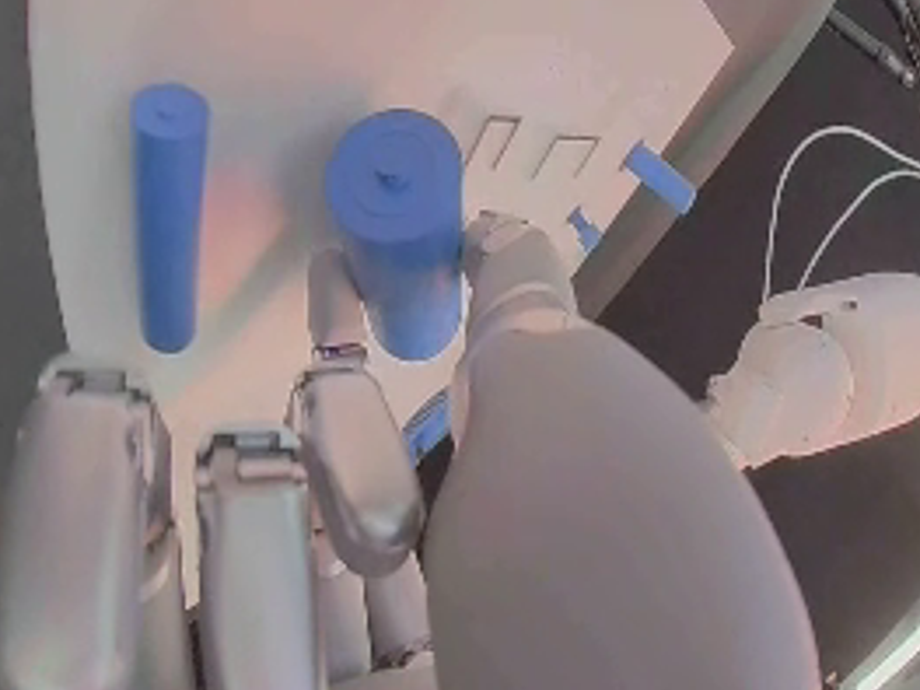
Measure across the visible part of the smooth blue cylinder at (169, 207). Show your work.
True size ≈ 4.8 cm
Edges: (169, 85), (169, 352)
Apparent size = 352 - 85 = 267 px
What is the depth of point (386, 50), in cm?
10.2
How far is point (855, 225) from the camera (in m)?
0.538
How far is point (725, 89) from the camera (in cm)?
34.5
